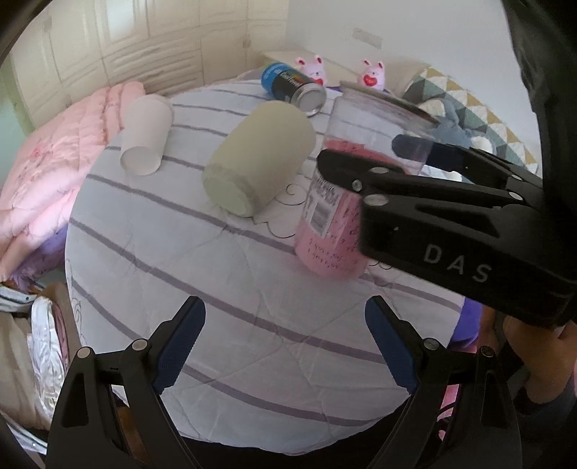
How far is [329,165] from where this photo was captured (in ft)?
0.348

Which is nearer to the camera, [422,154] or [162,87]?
[422,154]

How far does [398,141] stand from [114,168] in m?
0.320

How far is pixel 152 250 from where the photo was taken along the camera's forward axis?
178 mm

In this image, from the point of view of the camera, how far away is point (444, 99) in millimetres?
564

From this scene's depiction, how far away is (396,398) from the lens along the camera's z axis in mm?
130

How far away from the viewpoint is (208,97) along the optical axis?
321 millimetres

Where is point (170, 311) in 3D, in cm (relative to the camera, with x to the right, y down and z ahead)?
(-9.0, 5.9, 15.3)

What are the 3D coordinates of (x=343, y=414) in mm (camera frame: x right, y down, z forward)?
(45, 134, 125)

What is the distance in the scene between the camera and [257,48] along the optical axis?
4.628 ft

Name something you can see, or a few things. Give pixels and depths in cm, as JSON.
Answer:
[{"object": "grey-green cup", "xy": [256, 162], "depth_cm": 16.9}, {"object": "blue can", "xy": [294, 86], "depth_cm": 26.2}, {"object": "white paper cup", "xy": [146, 139], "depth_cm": 19.2}]

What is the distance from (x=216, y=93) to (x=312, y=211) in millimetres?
341

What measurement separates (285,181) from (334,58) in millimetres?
1585

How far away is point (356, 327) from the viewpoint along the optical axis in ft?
0.530

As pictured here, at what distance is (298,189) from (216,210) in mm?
86

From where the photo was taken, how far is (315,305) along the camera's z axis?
0.169 m

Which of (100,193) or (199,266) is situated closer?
(199,266)

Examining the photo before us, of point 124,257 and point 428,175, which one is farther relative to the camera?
point 428,175
